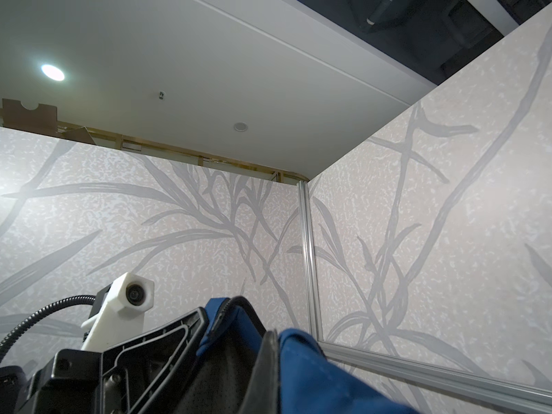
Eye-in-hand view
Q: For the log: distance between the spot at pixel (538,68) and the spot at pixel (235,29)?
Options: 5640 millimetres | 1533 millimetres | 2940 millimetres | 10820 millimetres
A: 1533 millimetres
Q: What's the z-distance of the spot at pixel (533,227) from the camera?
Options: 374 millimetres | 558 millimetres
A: 374 millimetres
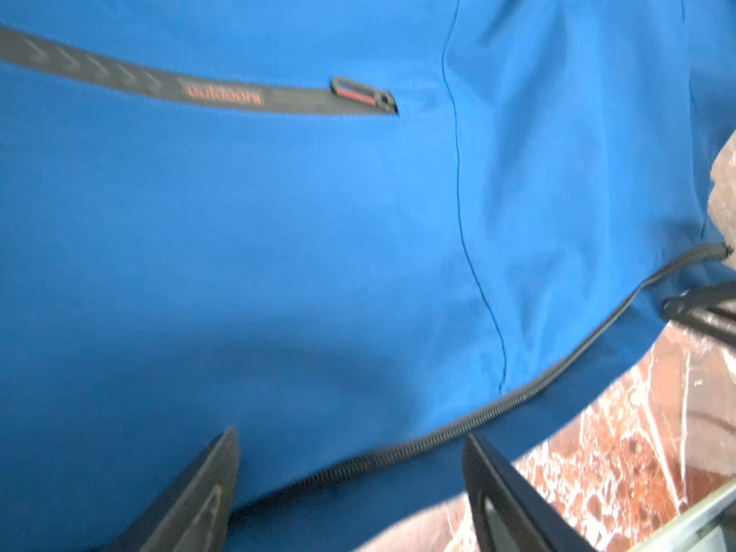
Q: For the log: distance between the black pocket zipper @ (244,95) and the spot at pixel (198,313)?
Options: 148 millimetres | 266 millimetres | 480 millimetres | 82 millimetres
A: 82 millimetres
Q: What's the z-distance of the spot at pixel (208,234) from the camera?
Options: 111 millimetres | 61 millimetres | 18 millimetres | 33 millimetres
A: 111 millimetres
